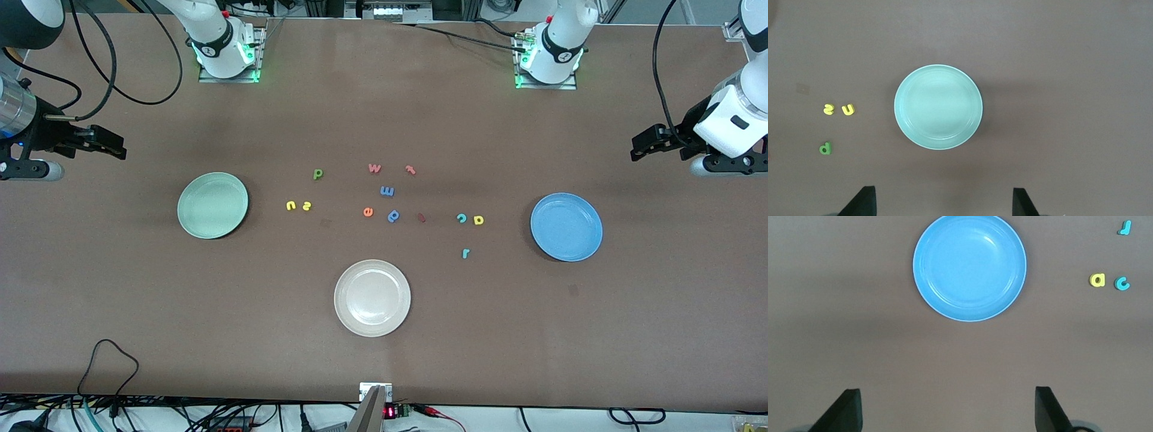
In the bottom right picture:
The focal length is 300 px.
<question>Estimate the camera's range to the blue plate at pixel column 969, row 264. Give it in cm. Digits only.</question>
<answer>53.5</answer>
<question>left/right + up/down from the gripper axis to the blue plate at pixel column 969, row 264
Give it in cm.</question>
<answer>right by 1.2; up by 6.4</answer>
